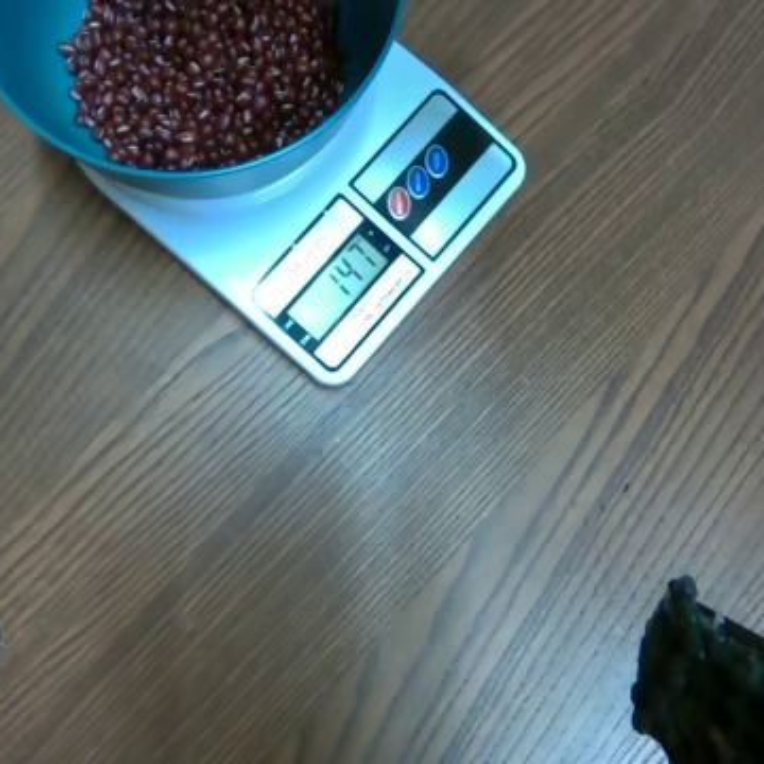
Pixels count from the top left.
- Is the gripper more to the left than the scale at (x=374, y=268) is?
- yes
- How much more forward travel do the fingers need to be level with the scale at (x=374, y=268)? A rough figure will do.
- 25cm
